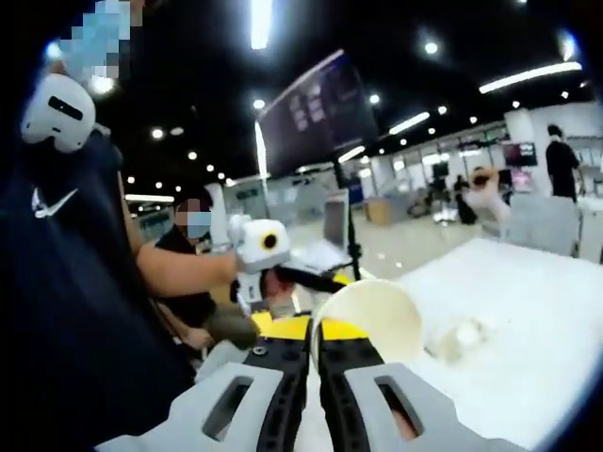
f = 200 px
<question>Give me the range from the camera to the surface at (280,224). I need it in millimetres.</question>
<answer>I'd estimate 284mm.</answer>
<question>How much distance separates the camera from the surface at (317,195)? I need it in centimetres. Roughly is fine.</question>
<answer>It's roughly 653cm from the lens.</answer>
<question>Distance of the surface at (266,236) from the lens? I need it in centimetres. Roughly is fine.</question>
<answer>Around 27cm.</answer>
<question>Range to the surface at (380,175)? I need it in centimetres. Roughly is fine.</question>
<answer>It's roughly 547cm from the lens.</answer>
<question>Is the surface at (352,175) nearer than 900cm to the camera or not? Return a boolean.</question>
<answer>true</answer>
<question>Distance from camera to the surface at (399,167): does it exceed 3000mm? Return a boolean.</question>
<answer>true</answer>
